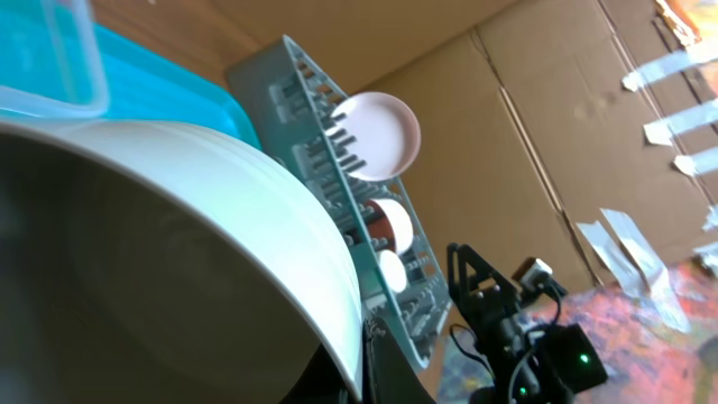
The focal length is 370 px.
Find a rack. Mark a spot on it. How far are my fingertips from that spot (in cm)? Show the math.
Where the fingertips would meet: pixel (356, 332), depth: about 9.5 cm
Rack: pixel (287, 94), depth: about 50.3 cm
Ahead = object depth - fingertip depth = 50.3 - 9.5 = 40.8 cm
Right of the fingertips: about -9.8 cm
Down from the fingertips: about -18.4 cm
Straight-line distance = sqrt(ahead^2 + right^2 + down^2) = sqrt(40.8^2 + (-9.8)^2 + (-18.4)^2) = 45.8 cm
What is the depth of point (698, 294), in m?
0.865
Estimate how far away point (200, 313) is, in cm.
12.5
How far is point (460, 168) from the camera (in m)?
1.042
